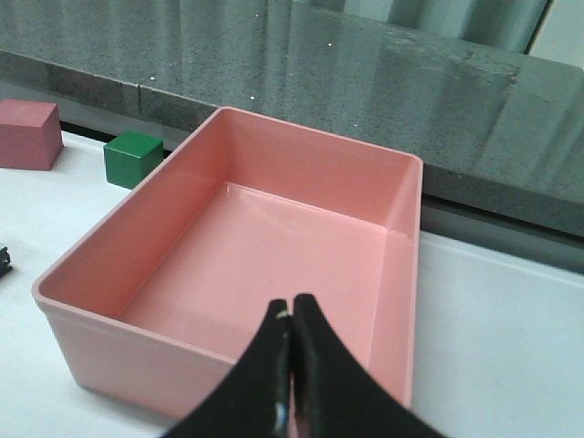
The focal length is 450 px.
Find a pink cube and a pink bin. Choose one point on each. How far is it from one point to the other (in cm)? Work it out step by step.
Pink cube: at (31, 141), depth ~ 51.6 cm
Pink bin: at (266, 209), depth ~ 53.8 cm
Difference in the image plane ~ 27.7 cm
Depth difference = 53.8 - 51.6 = 2.2 cm
Straight-line distance = sqrt(difference in the image plane**2 + depth difference**2) = sqrt(27.7**2 + 2.2**2) = 27.8 cm
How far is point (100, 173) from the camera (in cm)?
55.4
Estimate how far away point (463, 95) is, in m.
0.713
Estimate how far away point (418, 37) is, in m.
0.964
